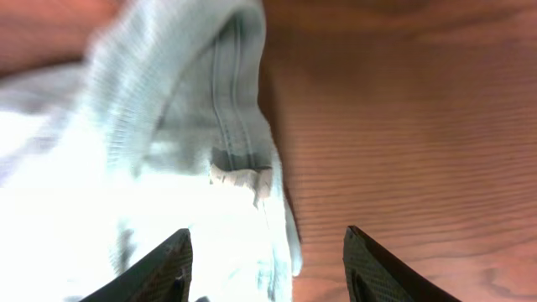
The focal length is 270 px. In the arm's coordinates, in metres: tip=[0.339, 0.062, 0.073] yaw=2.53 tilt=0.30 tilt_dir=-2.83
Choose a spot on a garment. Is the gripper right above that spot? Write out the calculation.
Garment: at (138, 117)
Spot straight below the gripper: (243, 183)
Gap right in the picture ≈ -0.057 m
Gap up in the picture ≈ 0.042 m
Picture right, in the arm's axes = (cos(yaw), sin(yaw)) = (cos(2.53), sin(2.53)) = (-0.819, 0.574)
Picture up, in the arm's axes = (-sin(yaw), cos(yaw)) = (-0.574, -0.819)
Move = gap right · picture right + gap up · picture up = -0.057 · (-0.819, 0.574) + 0.042 · (-0.574, -0.819) = (0.023, -0.067) m
Target = tip + move = (0.339, 0.062) + (0.023, -0.067) = (0.362, -0.005) m
Distance to move = √(0.023² + (-0.067)²) = 0.071 m
Lined up (within 0.02 m)? 0.071 ≥ 0.02, so no
